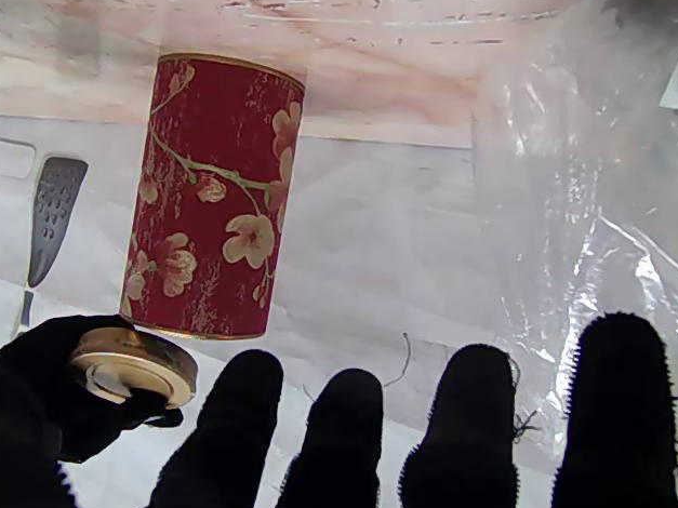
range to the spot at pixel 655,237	173 millimetres
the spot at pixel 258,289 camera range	379 millimetres
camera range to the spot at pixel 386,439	527 millimetres
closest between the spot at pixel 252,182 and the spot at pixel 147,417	the spot at pixel 252,182
